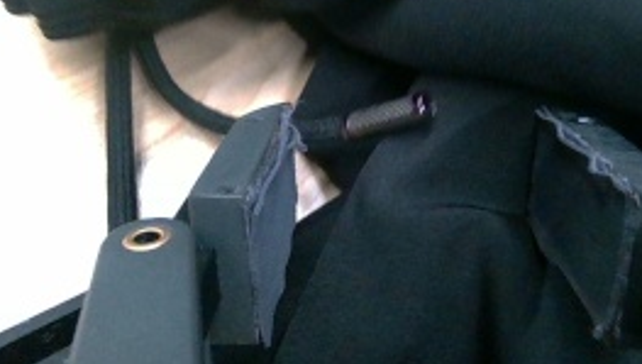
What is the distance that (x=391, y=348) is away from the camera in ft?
0.31

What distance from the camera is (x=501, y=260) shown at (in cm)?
9.5

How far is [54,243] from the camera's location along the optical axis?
0.398 ft

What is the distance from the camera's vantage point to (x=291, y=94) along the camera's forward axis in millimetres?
146

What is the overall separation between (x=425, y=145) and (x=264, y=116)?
0.103ft

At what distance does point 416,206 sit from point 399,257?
0.01 metres

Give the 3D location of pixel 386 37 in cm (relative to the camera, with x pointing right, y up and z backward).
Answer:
(1.5, 3.4, -12.1)

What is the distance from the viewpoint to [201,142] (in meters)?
0.14

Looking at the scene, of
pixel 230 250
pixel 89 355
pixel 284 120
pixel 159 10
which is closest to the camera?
pixel 89 355

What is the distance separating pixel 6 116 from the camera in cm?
13.0

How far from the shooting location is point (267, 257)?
8.1cm

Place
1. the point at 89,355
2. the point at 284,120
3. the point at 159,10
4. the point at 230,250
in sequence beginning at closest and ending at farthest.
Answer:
the point at 89,355 < the point at 230,250 < the point at 284,120 < the point at 159,10

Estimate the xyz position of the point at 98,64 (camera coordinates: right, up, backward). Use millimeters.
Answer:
(-57, 30, -139)

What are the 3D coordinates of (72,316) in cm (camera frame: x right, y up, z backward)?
(-3.2, -1.7, -7.3)

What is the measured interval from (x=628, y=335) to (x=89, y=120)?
12.2 cm

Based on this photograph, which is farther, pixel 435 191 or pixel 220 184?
pixel 435 191

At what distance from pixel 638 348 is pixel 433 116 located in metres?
0.05

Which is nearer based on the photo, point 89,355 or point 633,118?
point 89,355

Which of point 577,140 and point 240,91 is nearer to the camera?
point 577,140

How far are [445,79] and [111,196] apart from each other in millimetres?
78

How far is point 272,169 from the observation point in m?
0.08

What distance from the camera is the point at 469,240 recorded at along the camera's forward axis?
9.6 cm

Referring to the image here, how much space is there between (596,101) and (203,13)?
0.328 ft
